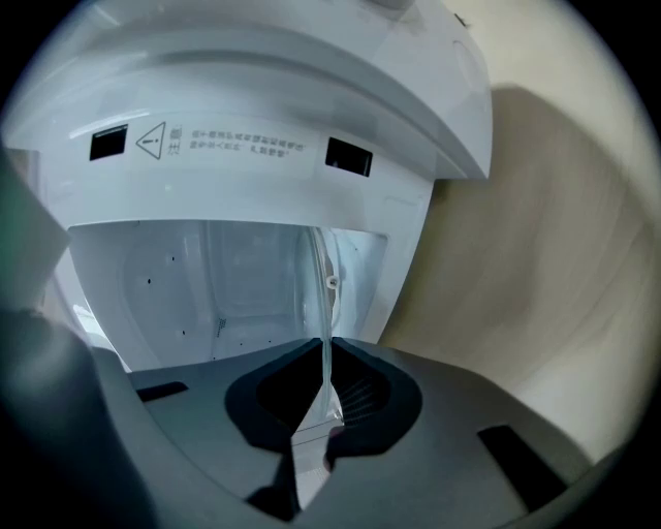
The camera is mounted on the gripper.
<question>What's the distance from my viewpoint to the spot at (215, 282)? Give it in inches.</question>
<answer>11.7</answer>
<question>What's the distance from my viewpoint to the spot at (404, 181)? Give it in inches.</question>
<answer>2.9</answer>
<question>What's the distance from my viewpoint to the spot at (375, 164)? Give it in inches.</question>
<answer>2.5</answer>
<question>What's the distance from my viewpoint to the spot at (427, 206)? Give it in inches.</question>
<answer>3.6</answer>
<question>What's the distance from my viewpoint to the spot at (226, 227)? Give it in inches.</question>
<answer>10.7</answer>
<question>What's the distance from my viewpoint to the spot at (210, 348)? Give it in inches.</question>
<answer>9.3</answer>
